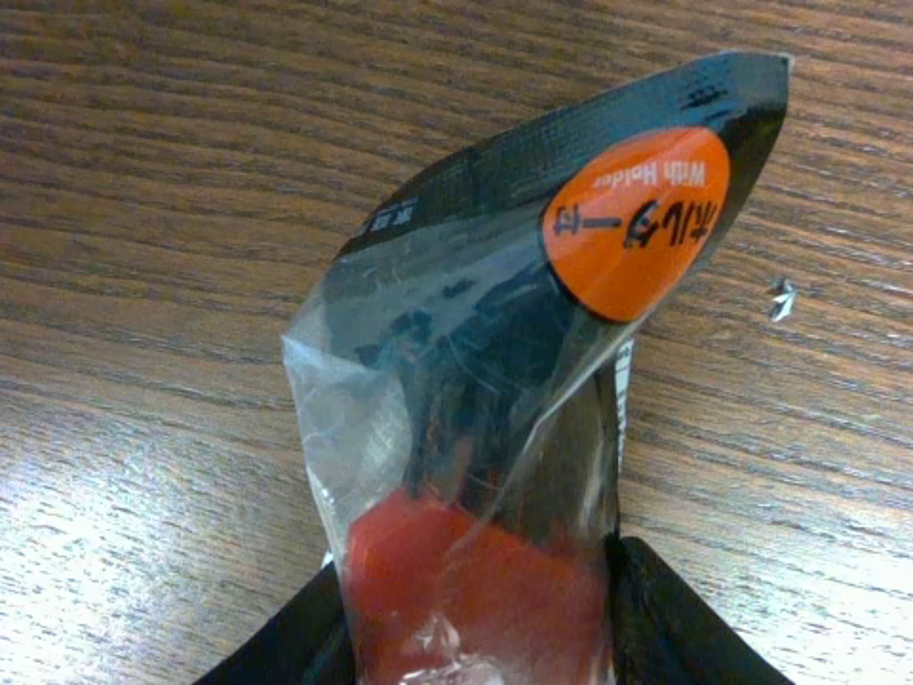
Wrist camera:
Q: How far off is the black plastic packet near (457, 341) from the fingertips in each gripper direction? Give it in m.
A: left 0.004 metres, up 0.041 metres and back 0.007 metres
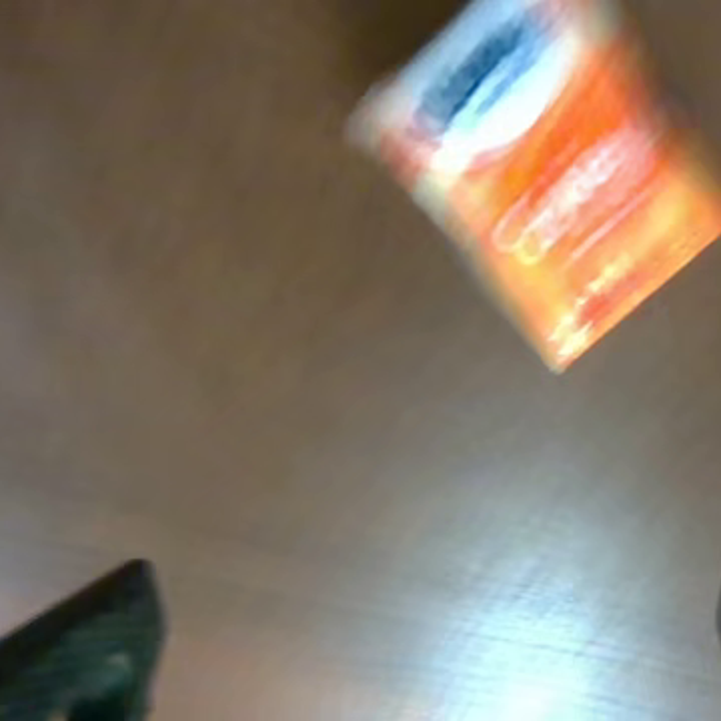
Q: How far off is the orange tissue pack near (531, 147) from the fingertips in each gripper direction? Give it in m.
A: right 0.018 metres, up 0.053 metres and forward 0.066 metres
